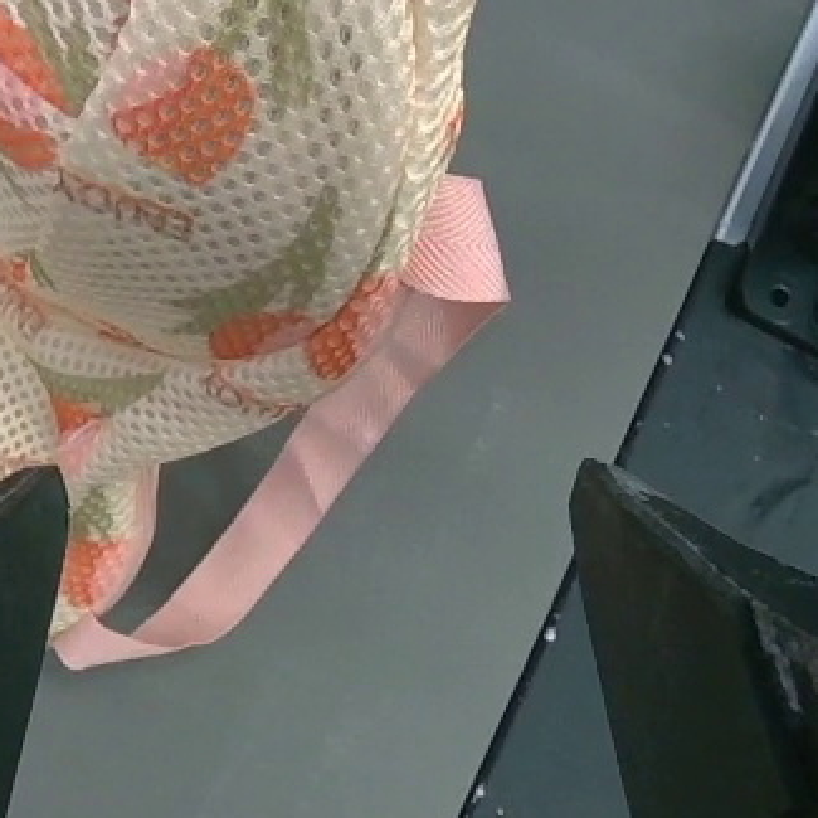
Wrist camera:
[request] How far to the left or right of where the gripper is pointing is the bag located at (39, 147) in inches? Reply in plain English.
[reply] Looks like 1.6 inches to the left.
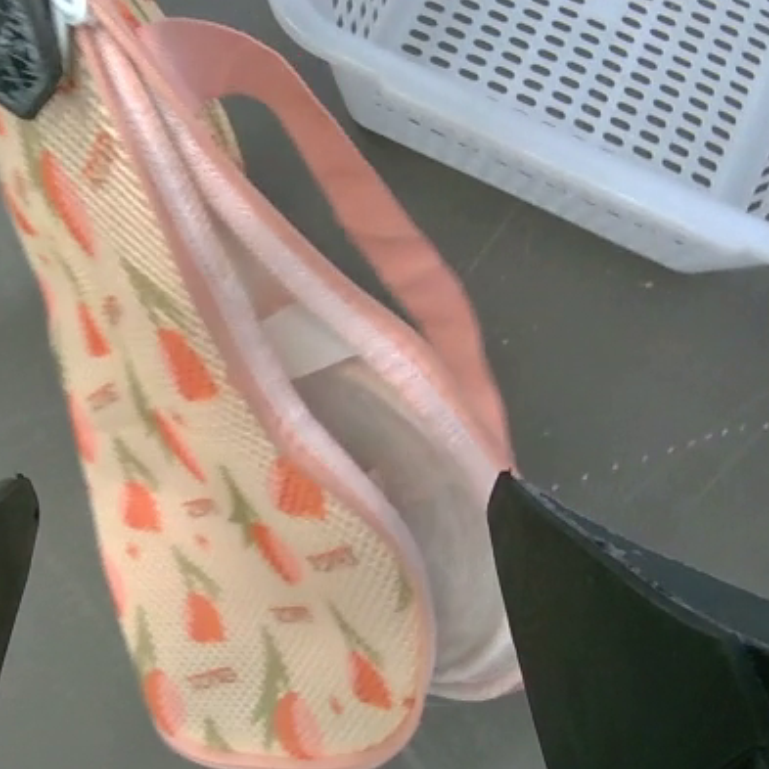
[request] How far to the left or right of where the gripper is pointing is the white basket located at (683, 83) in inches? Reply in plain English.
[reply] Looks like 8.3 inches to the right.
